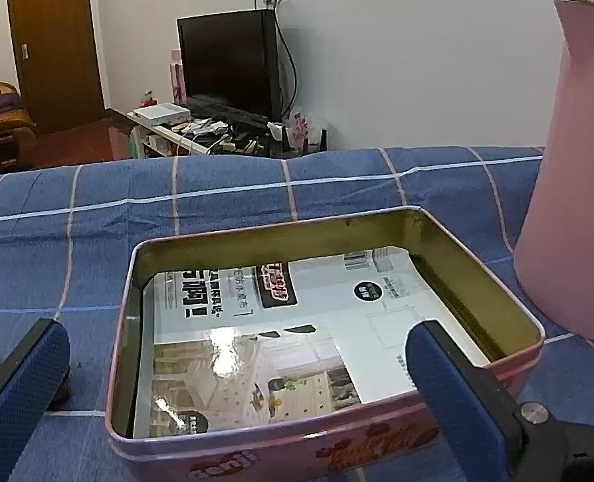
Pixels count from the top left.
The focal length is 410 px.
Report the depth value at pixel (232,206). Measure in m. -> 0.310 meters
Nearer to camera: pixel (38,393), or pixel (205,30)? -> pixel (38,393)
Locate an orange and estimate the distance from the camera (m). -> I'd need a view that shows the orange, and this one doesn't.
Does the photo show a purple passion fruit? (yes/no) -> no
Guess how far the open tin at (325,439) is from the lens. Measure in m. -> 0.147 meters
